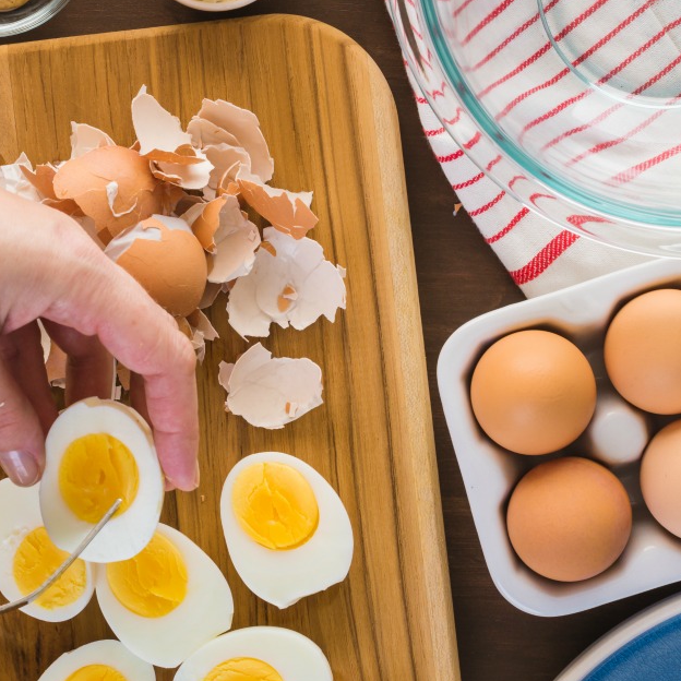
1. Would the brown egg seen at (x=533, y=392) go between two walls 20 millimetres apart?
no
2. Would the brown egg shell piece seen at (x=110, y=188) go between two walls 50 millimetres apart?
yes
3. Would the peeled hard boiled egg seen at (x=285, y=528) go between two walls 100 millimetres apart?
yes
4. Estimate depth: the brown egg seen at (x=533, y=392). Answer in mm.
443 millimetres
